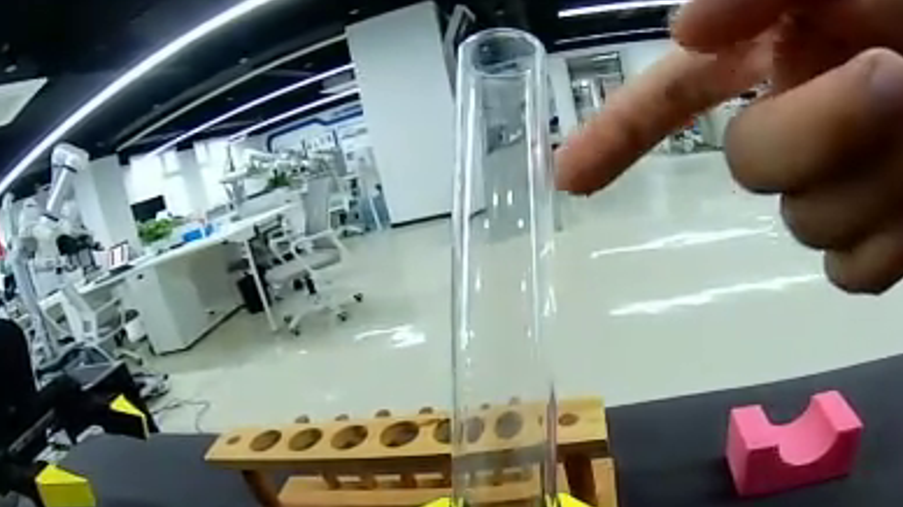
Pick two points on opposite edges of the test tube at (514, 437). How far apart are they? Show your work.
True size ≈ 2.0 cm
Edge pixels: (452, 437), (555, 437)
Size in pixels = 555 - 452 = 103 px
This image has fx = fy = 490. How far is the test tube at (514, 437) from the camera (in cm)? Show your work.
Distance from the camera = focal length × true size / size in pixels = 490 × 2.0 / 103 = 9.5 cm
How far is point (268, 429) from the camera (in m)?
0.270
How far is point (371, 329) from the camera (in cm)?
283.9
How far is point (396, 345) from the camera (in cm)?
256.9
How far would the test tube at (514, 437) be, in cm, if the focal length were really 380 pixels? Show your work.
Distance from the camera = focal length × true size / size in pixels = 380 × 2.0 / 103 = 7.4 cm
